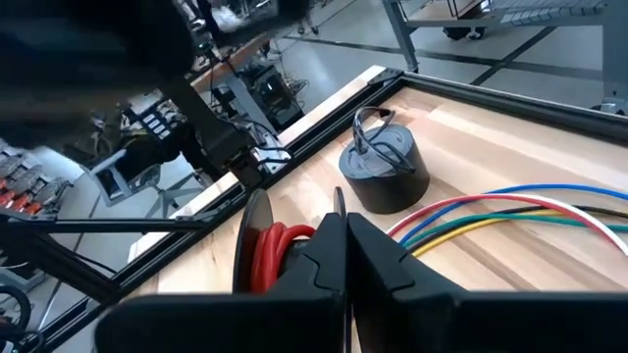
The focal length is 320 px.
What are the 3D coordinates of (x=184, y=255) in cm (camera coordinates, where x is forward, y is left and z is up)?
(62.1, 25.1, -16.0)

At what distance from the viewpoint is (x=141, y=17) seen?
0.08 meters

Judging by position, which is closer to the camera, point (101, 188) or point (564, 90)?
point (564, 90)

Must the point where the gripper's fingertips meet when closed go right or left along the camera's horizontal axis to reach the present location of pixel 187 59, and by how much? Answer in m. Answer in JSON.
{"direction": "left", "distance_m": 0.046}

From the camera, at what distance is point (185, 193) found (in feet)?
8.42

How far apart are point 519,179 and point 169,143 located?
2.18 metres

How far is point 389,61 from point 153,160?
81.18 inches

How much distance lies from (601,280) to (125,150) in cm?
244.4

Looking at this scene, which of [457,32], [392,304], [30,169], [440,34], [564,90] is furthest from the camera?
[30,169]

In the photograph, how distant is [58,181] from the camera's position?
436.2 centimetres

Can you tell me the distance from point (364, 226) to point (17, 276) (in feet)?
13.15

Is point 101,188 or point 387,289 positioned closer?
point 387,289

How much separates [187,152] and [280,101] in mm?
927

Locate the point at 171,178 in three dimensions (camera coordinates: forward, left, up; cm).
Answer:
(268.3, 120.1, -4.2)

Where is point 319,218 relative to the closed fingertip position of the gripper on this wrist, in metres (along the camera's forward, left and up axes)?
(0.391, 0.000, -0.051)

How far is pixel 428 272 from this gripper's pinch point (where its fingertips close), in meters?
0.04

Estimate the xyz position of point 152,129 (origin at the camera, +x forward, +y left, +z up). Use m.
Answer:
(2.001, 1.016, 0.280)

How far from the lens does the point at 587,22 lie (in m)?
1.05

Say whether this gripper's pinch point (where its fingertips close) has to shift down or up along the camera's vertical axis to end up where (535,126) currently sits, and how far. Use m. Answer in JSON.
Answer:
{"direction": "up", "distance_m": 0.082}

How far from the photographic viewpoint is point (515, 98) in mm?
445

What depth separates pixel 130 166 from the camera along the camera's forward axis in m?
2.21

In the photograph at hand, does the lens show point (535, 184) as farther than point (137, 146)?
No

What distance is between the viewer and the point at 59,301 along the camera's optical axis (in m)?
2.48

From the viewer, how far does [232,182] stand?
2.417 feet

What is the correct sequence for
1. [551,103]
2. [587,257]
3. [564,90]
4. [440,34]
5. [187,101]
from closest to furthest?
[587,257], [551,103], [187,101], [564,90], [440,34]

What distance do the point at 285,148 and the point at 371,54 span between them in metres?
2.70

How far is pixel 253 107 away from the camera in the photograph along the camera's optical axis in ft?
7.32
